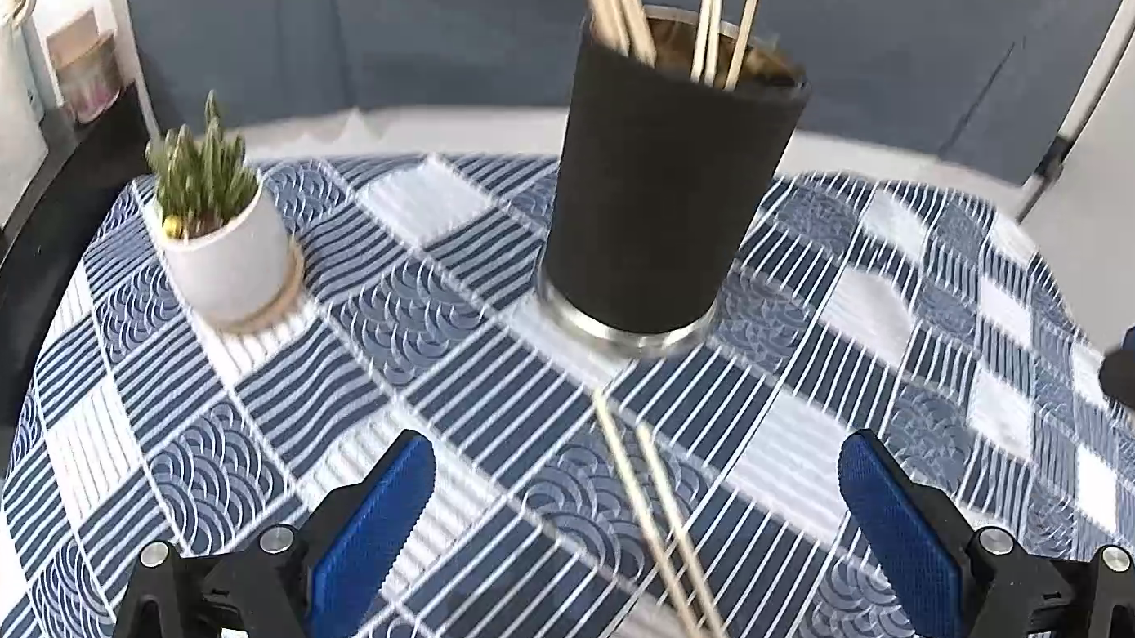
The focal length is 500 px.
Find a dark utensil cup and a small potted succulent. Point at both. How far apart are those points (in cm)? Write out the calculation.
Dark utensil cup: pixel (669, 161), depth ≈ 19.4 cm
Small potted succulent: pixel (225, 238), depth ≈ 18.6 cm
Offset in the image plane ≈ 21.7 cm
Depth offset = 19.4 − 18.6 = 0.8 cm
Straight-line distance = √(offset in the image plane² + depth offset²) = √(21.7² + 0.8²) = 21.7 cm
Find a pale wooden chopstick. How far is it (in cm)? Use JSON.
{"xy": [651, 533], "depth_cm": 21.4}
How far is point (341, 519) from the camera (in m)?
0.071
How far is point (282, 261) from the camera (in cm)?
23.6
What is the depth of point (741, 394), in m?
0.279
